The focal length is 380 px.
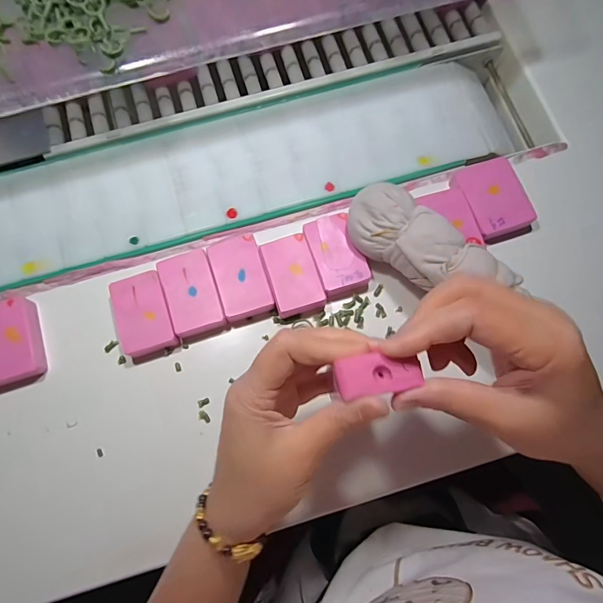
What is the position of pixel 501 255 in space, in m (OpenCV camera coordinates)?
(0.617, -0.138, 1.206)

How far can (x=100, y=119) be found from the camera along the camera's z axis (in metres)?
0.41

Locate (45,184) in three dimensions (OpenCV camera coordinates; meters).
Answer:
(-0.248, -0.113, 0.374)

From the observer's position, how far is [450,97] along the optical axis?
40.7 cm

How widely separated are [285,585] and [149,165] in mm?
435

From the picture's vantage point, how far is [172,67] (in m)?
0.31

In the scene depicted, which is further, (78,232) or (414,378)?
(78,232)

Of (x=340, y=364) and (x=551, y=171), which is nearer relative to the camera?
(x=340, y=364)

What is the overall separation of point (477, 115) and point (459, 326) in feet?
1.05

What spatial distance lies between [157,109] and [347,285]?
0.28 metres

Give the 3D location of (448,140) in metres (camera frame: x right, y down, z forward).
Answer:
(0.145, -0.159, 0.395)

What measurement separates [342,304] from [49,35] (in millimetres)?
304

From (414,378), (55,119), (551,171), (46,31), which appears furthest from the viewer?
(551,171)

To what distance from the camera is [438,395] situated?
0.639 ft

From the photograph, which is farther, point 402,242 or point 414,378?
point 402,242

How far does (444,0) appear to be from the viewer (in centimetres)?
32.8

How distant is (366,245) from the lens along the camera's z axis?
1.077ft

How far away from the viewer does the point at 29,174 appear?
14.97 inches

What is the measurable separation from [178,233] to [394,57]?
0.993 ft

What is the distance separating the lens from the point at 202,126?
0.40 metres

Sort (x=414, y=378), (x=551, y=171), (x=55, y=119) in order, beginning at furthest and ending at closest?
(x=551, y=171) → (x=55, y=119) → (x=414, y=378)

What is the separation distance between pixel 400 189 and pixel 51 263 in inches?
12.55

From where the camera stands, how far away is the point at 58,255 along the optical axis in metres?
0.35
